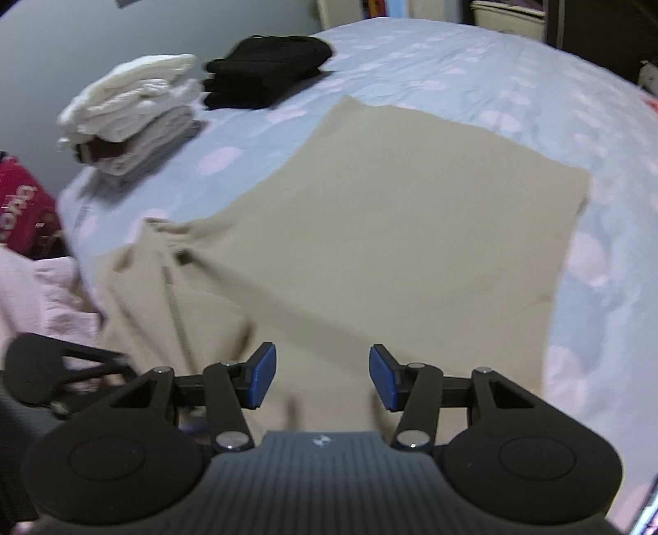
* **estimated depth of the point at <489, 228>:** 11 in
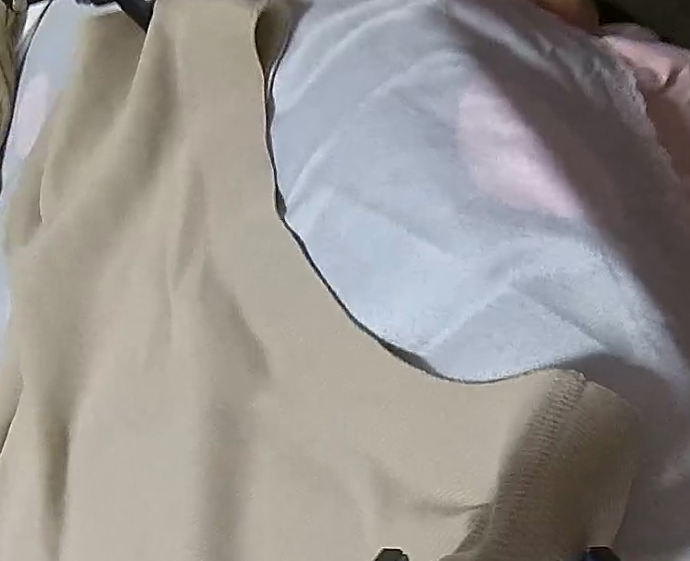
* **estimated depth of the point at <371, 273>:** 9 in
